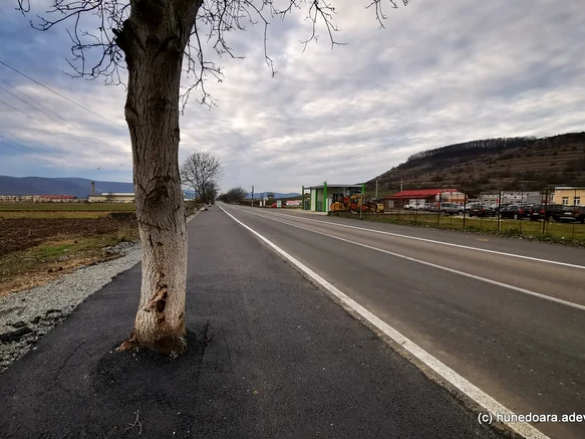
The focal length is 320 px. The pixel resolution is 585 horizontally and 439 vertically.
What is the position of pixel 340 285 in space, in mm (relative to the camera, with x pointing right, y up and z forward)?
(920, -1274, 6055)

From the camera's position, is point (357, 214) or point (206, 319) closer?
point (206, 319)

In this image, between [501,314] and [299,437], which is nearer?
[299,437]

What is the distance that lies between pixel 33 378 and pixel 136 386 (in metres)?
0.96

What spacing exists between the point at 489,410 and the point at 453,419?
36 cm

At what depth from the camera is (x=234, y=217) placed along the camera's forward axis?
3197 centimetres

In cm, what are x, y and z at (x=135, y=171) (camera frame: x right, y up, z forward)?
(-145, 44, 292)

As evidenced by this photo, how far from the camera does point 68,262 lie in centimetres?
821

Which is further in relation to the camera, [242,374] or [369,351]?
[369,351]

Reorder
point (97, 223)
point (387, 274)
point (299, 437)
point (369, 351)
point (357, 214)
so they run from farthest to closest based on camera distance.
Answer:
1. point (357, 214)
2. point (97, 223)
3. point (387, 274)
4. point (369, 351)
5. point (299, 437)

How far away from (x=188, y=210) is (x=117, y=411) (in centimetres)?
3674

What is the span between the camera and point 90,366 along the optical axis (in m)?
2.87

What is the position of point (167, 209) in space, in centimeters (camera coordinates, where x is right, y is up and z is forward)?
(-119, 9, 298)

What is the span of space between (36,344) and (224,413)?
248cm

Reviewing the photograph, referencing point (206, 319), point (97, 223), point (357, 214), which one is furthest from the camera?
point (357, 214)

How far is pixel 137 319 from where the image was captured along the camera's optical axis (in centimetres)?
316

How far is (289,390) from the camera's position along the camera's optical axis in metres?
2.58

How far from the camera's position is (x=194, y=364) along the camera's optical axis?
2.92 m

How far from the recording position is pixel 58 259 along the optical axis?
872 cm

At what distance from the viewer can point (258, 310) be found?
4.52m

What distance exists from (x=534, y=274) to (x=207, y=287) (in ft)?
23.0

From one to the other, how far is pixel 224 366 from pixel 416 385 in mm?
1709

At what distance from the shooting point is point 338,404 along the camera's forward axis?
7.85ft
